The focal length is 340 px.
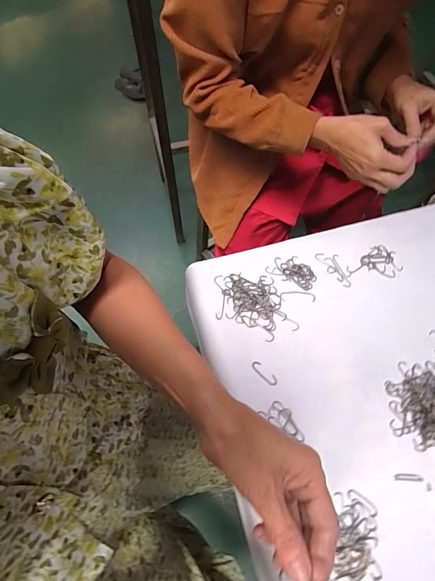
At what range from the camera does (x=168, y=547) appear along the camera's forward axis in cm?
48.1

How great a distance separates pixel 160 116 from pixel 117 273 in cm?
72.9

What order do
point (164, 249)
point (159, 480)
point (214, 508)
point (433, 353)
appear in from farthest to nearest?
point (164, 249), point (214, 508), point (159, 480), point (433, 353)

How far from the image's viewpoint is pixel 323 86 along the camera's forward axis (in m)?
0.583

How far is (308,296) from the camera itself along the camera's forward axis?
0.486 m

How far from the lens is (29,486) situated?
10.86 inches

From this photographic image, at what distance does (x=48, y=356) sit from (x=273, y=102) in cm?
46.0

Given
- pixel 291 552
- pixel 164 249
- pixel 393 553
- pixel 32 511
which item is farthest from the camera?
pixel 164 249

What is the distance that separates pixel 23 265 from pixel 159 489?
1.375 feet

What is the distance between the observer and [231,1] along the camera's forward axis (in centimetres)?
41.1

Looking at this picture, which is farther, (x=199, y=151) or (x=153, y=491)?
(x=199, y=151)

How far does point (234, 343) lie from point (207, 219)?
381 millimetres

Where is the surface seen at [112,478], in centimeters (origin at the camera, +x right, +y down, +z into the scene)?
(-11.5, 20.4, 37.3)

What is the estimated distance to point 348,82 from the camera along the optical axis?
0.579 meters

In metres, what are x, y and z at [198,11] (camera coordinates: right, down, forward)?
(-0.024, -0.361, 0.442)

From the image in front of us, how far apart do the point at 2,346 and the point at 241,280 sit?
1.057 ft

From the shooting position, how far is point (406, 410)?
416mm

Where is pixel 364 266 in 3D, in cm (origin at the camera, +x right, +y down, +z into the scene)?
(22.0, -3.5, 51.1)

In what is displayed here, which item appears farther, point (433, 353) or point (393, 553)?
point (433, 353)

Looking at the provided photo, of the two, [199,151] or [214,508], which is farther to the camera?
[214,508]

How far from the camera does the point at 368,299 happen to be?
19.13 inches

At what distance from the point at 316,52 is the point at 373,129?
166mm

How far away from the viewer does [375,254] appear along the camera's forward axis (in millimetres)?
517
